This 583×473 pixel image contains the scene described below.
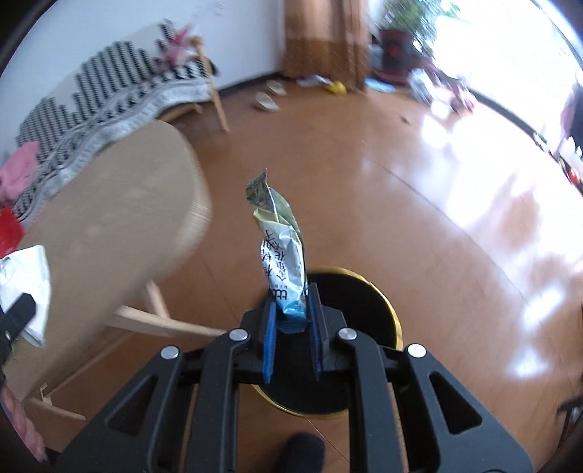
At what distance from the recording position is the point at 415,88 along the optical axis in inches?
50.88

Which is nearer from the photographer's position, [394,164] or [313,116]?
[394,164]

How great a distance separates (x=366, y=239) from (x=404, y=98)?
4.766ft

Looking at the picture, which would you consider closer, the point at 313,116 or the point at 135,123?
the point at 135,123

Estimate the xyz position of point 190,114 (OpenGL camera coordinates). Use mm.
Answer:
(-853, 1040, -1512)

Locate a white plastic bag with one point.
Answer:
(26, 287)

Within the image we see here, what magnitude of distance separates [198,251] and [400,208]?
2.396ft

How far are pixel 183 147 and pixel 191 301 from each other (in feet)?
1.599

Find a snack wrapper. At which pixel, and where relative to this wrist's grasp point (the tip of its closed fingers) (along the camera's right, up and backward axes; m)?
[282,254], offset (-0.006, 0.028, 0.016)

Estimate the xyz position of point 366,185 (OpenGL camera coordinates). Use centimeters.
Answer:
(28.7, 20.6, -81.6)

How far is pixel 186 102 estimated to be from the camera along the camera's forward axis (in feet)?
2.858

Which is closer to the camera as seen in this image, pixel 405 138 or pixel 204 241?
pixel 204 241

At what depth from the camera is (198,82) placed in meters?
0.836

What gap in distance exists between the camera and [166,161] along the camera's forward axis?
28.2 cm

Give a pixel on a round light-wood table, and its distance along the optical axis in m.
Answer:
(109, 225), 0.222 m

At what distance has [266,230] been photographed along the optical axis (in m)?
0.117

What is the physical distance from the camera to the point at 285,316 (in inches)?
3.99

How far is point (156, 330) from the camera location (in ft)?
1.137

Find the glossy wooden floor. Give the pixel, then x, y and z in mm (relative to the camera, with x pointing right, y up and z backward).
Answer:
(401, 182), at (443, 231, -813)

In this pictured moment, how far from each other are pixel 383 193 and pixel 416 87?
1329 millimetres

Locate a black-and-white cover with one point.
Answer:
(109, 94)

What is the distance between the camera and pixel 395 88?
148.9cm
